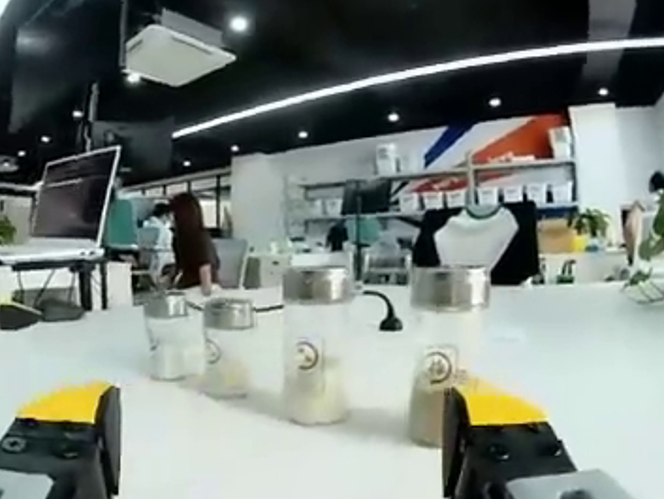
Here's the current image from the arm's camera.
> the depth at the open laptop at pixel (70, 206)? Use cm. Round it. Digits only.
80
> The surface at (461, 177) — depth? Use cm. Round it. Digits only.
498
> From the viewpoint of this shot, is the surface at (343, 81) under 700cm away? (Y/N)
Y
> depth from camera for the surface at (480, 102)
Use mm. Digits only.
4952
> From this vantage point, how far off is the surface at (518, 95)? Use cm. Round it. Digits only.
467
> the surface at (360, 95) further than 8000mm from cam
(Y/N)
N
